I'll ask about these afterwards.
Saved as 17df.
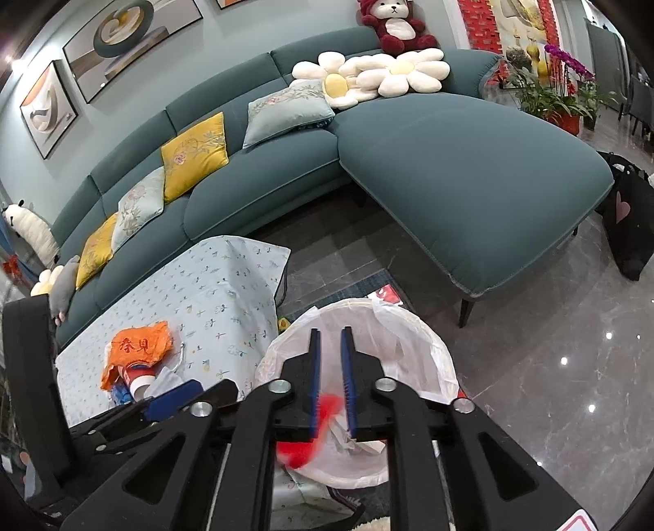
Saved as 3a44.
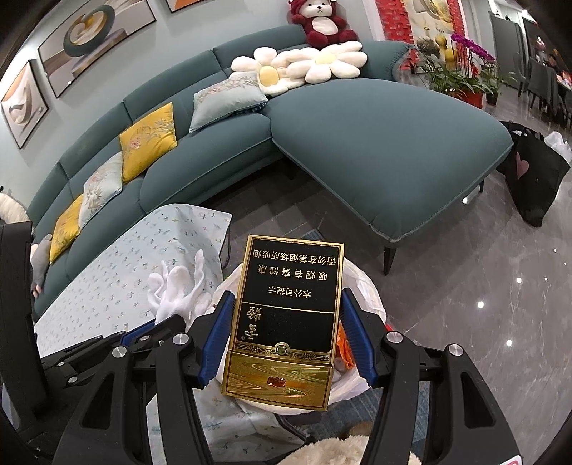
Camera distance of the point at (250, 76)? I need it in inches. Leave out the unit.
39.5
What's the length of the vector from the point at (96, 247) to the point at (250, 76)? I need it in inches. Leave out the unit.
48.9
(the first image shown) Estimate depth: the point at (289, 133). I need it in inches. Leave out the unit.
38.2
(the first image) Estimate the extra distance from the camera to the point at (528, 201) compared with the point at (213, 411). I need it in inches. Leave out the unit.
12.1
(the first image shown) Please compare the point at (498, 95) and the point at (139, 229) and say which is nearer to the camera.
point at (139, 229)
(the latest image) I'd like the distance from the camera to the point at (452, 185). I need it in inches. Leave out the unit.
15.7
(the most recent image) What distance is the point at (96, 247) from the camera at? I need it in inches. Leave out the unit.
31.5
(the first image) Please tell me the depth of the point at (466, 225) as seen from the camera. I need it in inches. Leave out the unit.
16.0
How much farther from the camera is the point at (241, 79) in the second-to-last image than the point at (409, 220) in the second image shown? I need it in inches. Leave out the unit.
26.7
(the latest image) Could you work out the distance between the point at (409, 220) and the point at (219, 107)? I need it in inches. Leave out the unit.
39.0
